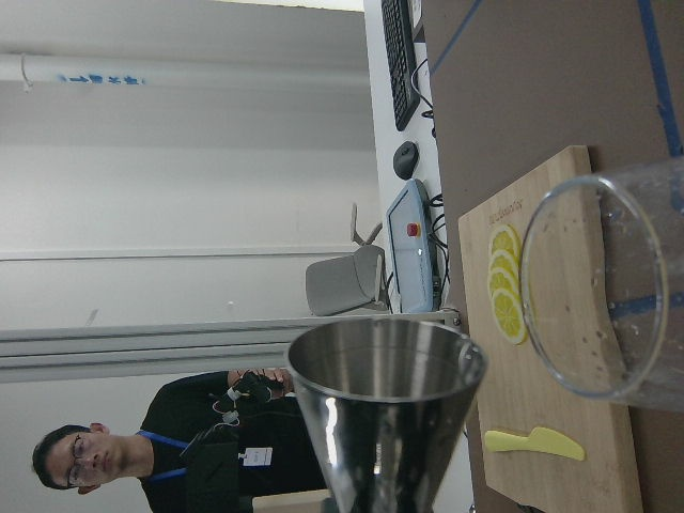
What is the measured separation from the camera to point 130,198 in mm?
2529

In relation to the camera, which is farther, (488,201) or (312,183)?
(312,183)

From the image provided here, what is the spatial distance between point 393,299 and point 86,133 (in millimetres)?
2068

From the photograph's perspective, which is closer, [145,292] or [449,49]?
[449,49]

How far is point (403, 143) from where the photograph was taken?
3.814 feet

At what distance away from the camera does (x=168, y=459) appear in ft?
5.26

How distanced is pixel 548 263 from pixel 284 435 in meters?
1.57

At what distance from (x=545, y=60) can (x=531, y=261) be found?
0.39m

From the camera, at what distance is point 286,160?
106.70 inches

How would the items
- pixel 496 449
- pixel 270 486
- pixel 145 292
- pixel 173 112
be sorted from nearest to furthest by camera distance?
pixel 496 449, pixel 270 486, pixel 145 292, pixel 173 112

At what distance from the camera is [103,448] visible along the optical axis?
4.984 feet

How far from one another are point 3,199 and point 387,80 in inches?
82.52

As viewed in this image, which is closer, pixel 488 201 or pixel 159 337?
pixel 488 201

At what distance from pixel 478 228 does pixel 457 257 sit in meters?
0.09

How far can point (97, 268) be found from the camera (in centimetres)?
244.9

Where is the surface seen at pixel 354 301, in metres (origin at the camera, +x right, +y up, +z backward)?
(0.051, -0.184, -2.143)

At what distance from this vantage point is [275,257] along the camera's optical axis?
2611mm

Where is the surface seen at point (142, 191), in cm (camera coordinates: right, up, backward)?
(-102.2, 34.5, -254.5)

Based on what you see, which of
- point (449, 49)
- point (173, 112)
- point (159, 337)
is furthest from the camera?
point (173, 112)

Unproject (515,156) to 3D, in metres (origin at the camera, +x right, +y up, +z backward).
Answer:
(0.188, 0.111, -0.539)

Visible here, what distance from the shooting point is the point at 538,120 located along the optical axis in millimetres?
497

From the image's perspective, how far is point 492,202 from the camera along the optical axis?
55.7 centimetres

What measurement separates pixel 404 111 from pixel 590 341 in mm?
1079
